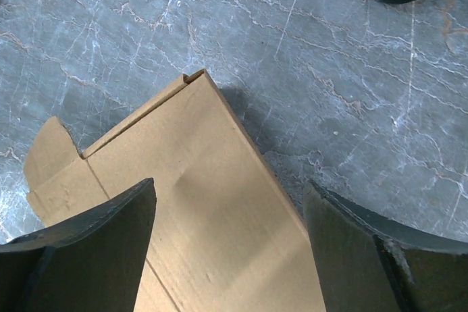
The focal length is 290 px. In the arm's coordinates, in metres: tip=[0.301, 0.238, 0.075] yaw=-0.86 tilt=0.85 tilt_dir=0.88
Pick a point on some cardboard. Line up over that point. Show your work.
Cardboard: at (229, 263)
Where the gripper would land: (233, 179)
Gap right in the image ≈ -0.002 m
Gap up in the image ≈ -0.048 m
Image right, in the arm's axes = (cos(yaw), sin(yaw)) = (cos(-0.86), sin(-0.86)) = (0.652, -0.758)
Image up, in the arm's axes = (-sin(yaw), cos(yaw)) = (0.758, 0.652)
Move = gap right × image right + gap up × image up = -0.002 × (0.652, -0.758) + (-0.048) × (0.758, 0.652) = (-0.038, -0.030) m
Target = tip + move = (0.301, 0.238) + (-0.038, -0.030) = (0.263, 0.208) m
Length of the move = √((-0.038)² + (-0.030)²) = 0.048 m
Already lined up (within 0.02 m)? 0.048 ≥ 0.02, so no
